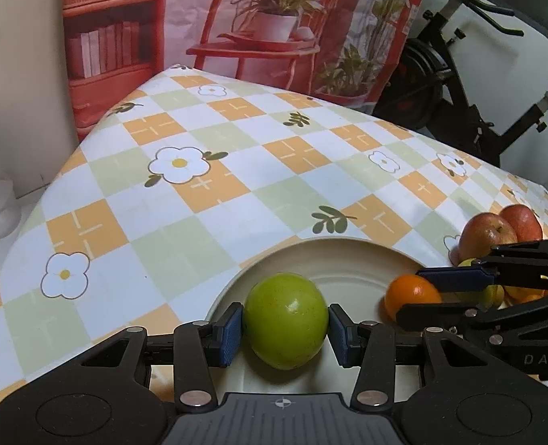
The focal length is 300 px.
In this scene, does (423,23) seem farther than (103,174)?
Yes

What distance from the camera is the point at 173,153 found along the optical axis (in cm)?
27.3

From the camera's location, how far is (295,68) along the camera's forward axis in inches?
33.69

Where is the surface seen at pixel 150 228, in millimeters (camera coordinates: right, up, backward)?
(-91, -4, -209)

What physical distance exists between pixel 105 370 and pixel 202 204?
0.182 meters

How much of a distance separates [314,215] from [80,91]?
571 millimetres

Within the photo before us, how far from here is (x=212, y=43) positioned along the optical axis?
635 millimetres

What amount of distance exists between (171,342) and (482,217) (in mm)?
274

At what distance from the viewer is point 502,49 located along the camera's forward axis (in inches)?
37.81

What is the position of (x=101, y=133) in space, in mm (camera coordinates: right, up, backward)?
(-186, 98, -276)

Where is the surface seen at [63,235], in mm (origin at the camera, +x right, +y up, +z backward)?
(-159, -7, -187)

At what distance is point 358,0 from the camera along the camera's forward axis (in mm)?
766

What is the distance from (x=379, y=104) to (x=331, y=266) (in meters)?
1.411

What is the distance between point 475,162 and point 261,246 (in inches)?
17.95

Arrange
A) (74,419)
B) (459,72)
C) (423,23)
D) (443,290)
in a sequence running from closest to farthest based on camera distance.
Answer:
(74,419) < (443,290) < (423,23) < (459,72)

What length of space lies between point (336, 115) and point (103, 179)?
319 mm

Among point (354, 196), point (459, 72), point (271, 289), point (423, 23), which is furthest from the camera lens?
point (459, 72)

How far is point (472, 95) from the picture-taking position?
119.6 centimetres

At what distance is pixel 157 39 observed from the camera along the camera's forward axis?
530 mm

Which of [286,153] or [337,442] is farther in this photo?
[286,153]

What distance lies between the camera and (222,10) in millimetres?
574

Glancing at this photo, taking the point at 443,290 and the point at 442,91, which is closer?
the point at 443,290

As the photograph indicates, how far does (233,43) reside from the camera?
0.670 m
